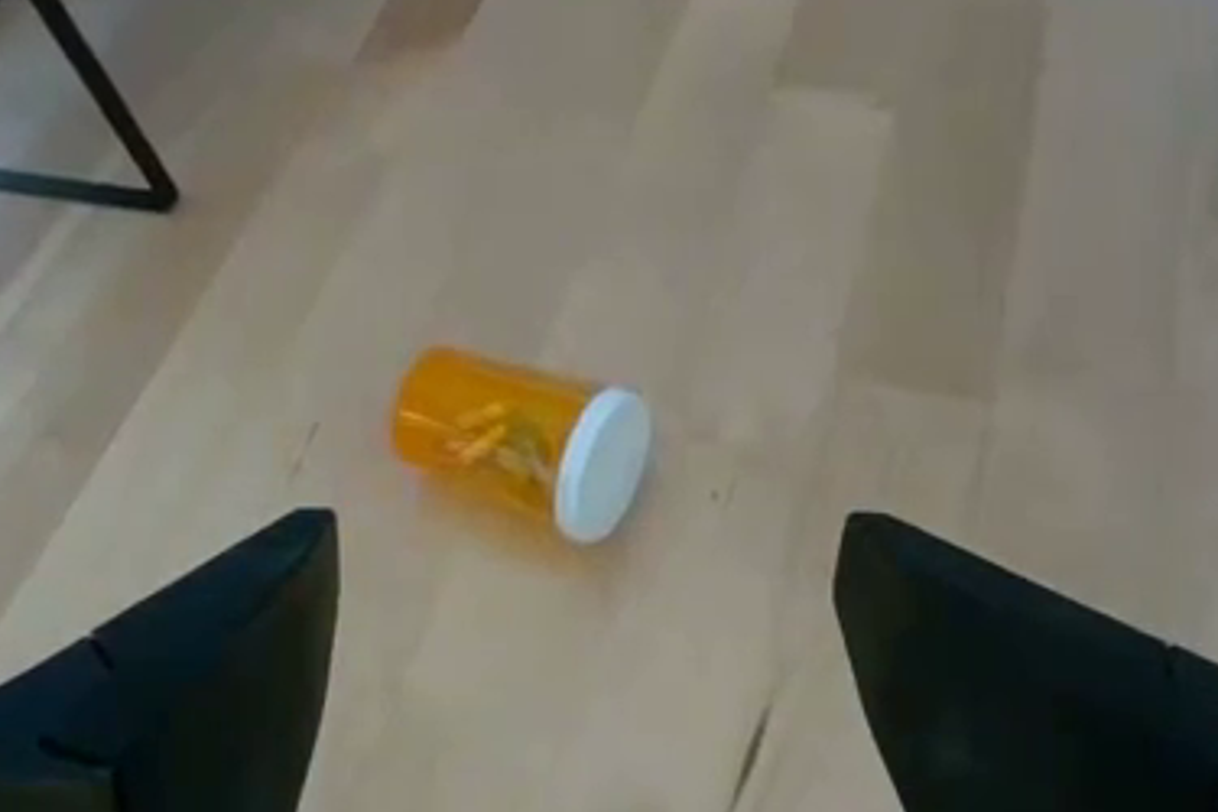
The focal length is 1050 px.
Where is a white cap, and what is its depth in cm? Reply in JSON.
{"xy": [615, 430], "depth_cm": 29.7}
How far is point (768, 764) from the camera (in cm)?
27.0
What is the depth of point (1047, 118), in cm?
37.3
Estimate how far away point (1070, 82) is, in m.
0.380
